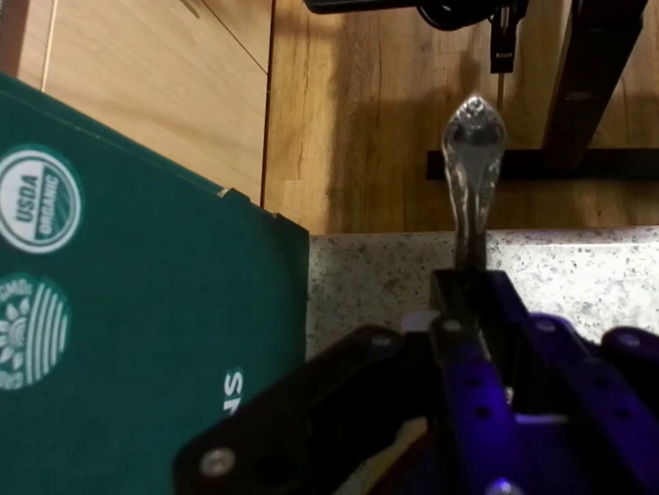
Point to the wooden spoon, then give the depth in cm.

no wooden spoon visible

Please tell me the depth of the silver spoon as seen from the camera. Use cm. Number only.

16.5

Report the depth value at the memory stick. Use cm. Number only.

not visible

